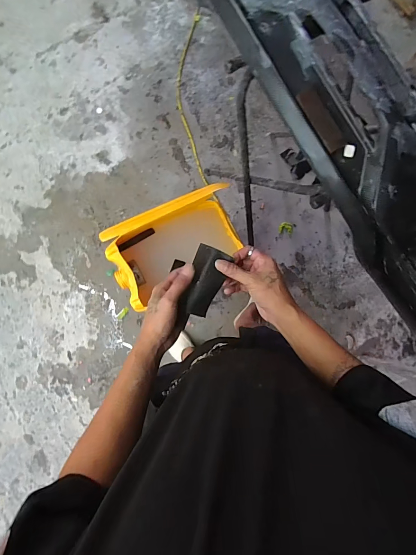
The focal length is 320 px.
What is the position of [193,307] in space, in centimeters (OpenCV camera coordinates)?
(-2.4, 4.9, 52.0)

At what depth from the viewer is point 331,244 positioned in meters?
1.57

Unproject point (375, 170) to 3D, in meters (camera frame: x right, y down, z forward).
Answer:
(0.377, -0.241, 0.711)

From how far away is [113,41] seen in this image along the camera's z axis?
159.5 cm

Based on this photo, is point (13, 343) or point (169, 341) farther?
point (13, 343)

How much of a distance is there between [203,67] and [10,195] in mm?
1152

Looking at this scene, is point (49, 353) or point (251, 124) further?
point (251, 124)

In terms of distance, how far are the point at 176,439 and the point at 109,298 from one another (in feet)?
4.06

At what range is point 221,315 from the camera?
4.868 feet

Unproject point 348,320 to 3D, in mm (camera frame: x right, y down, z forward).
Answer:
(675, 208, 1524)

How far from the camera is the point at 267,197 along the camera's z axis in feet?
5.07

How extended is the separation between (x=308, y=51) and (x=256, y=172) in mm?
900

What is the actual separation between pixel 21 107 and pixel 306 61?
1.41 metres

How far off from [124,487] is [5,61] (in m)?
1.98

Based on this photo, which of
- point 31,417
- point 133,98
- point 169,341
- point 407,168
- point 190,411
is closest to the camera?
point 190,411

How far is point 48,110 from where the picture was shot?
152.7 centimetres

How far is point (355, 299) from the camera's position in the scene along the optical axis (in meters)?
1.53

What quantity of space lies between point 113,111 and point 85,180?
37.4 cm

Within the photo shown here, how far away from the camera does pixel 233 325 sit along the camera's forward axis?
1.46 metres

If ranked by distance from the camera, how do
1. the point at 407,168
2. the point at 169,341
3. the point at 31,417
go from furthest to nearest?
1. the point at 31,417
2. the point at 407,168
3. the point at 169,341

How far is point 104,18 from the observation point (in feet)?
5.25

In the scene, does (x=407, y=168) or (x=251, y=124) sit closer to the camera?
(x=407, y=168)

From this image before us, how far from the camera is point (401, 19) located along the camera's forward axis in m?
1.83
